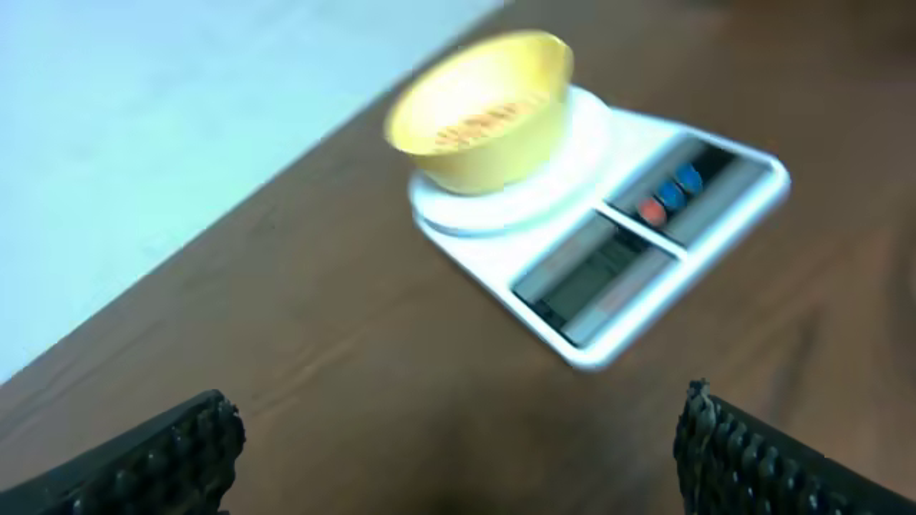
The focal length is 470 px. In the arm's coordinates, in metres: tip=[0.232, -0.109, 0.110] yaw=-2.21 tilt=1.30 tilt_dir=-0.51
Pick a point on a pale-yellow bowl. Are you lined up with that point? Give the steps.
Pale-yellow bowl: pixel (513, 69)
Where the gripper would land if it went straight down: below the picture
Error right in the picture ≈ 0.017 m
Error up in the picture ≈ 0.272 m
Picture right, in the arm's axes = (cos(yaw), sin(yaw)) = (cos(-2.21), sin(-2.21)) = (-0.597, -0.803)
Picture up, in the arm's axes = (-sin(yaw), cos(yaw)) = (0.803, -0.597)
Move = error right × picture right + error up × picture up = 0.017 × (-0.597, -0.803) + 0.272 × (0.803, -0.597) = (0.208, -0.176) m
Goal = tip + move = (0.232, -0.109) + (0.208, -0.176) = (0.440, -0.285) m
Length of the move = √(0.208² + (-0.176)²) = 0.272 m
Lined up (within 0.02 m)? 0.272 ≥ 0.02, so no
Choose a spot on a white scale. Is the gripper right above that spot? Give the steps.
White scale: pixel (590, 243)
Where the gripper would land if it went straight down: below the picture
Error right in the picture ≈ 0.032 m
Error up in the picture ≈ 0.140 m
Picture right, in the arm's axes = (cos(yaw), sin(yaw)) = (cos(-2.21), sin(-2.21)) = (-0.597, -0.803)
Picture up, in the arm's axes = (-sin(yaw), cos(yaw)) = (0.803, -0.597)
Move = error right × picture right + error up × picture up = 0.032 × (-0.597, -0.803) + 0.140 × (0.803, -0.597) = (0.093, -0.109) m
Goal = tip + move = (0.232, -0.109) + (0.093, -0.109) = (0.325, -0.218) m
Length of the move = √(0.093² + (-0.109)²) = 0.143 m
Lined up (within 0.02 m)? 0.143 ≥ 0.02, so no
